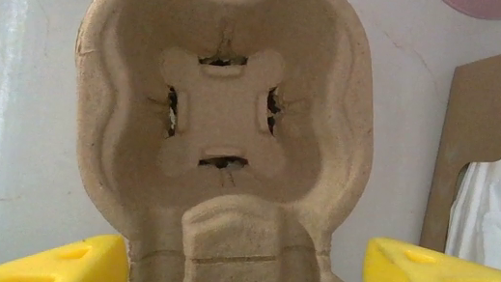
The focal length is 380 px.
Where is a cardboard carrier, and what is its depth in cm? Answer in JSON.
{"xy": [224, 65], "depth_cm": 17.7}
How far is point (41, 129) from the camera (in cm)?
20.0
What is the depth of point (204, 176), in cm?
16.0
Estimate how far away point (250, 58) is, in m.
0.18
